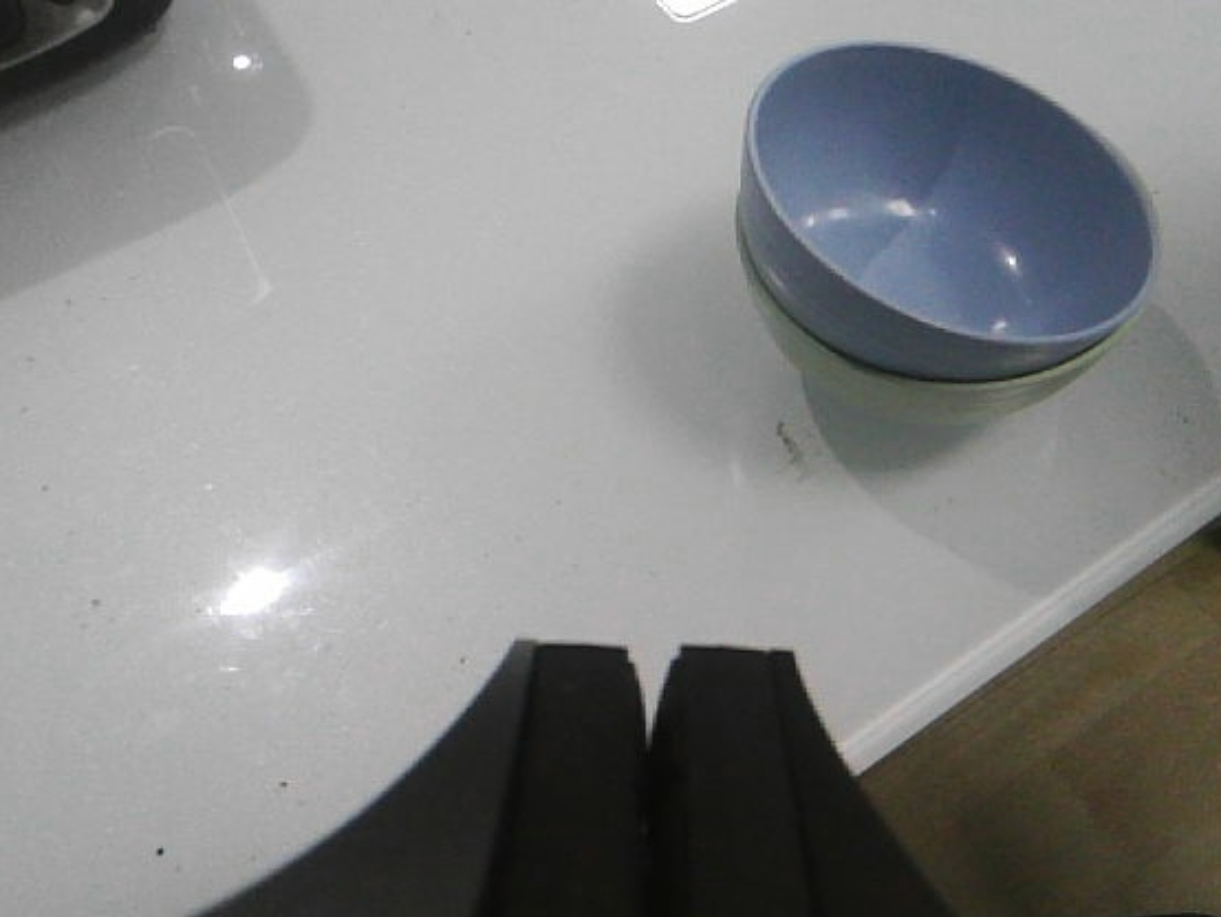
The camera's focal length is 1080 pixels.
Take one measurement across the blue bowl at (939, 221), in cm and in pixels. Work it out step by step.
True span ≈ 13.0 cm
Edge pixels: (742, 184), (1155, 252)
Span in pixels = √((1155 − 742)² + (252 − 184)²) = 419 px
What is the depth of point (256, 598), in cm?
35.0
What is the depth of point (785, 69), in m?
0.347
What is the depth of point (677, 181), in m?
0.436
